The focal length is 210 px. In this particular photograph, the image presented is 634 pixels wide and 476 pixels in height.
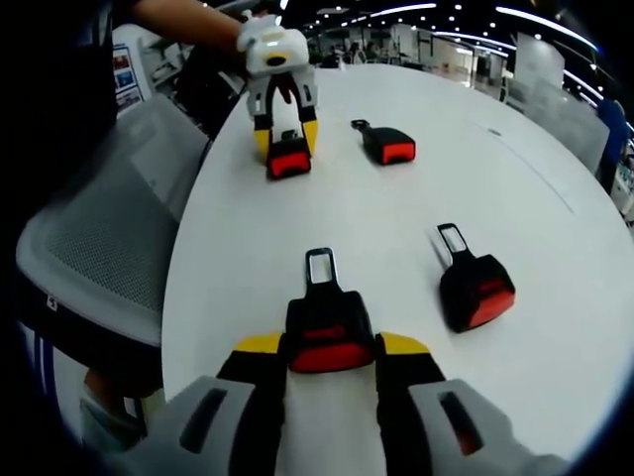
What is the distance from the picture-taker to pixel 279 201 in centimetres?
21.5

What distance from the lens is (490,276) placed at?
0.346 ft

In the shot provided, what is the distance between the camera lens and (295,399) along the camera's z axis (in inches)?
4.11

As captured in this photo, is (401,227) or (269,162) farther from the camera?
(269,162)

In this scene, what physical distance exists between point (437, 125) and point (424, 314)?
35.8 cm

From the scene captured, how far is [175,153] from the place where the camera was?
30.2 cm

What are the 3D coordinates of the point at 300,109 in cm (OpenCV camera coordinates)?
(-3.2, -17.4, 23.0)

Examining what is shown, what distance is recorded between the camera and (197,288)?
0.16 m

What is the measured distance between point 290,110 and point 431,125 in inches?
12.69

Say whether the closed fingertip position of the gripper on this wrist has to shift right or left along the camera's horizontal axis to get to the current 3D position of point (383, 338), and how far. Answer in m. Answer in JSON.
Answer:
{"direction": "right", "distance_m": 0.026}

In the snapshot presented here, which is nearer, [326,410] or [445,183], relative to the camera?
[326,410]

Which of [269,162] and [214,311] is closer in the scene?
[214,311]

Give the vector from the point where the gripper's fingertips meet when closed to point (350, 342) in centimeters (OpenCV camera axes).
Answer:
(0.9, -0.9, -2.3)

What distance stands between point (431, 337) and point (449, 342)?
14 mm

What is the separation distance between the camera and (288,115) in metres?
0.40

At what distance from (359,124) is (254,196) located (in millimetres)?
218

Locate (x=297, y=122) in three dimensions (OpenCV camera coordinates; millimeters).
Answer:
(-54, -240, 363)

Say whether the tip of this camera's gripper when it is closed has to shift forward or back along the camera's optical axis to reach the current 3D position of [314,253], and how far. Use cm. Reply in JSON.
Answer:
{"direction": "forward", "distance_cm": 4.0}

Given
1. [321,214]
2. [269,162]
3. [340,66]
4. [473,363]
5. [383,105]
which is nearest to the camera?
[473,363]

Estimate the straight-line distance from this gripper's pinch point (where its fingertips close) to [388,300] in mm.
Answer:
48

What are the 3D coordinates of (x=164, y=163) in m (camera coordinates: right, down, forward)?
(-0.286, -0.144, 0.273)

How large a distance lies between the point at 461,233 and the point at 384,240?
0.246 feet

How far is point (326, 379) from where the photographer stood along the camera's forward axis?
0.365 feet

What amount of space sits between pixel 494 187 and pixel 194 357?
0.36 meters

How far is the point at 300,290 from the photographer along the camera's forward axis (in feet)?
0.50

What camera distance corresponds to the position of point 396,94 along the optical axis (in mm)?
459

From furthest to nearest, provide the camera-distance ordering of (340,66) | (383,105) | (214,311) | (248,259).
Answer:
(340,66)
(383,105)
(248,259)
(214,311)
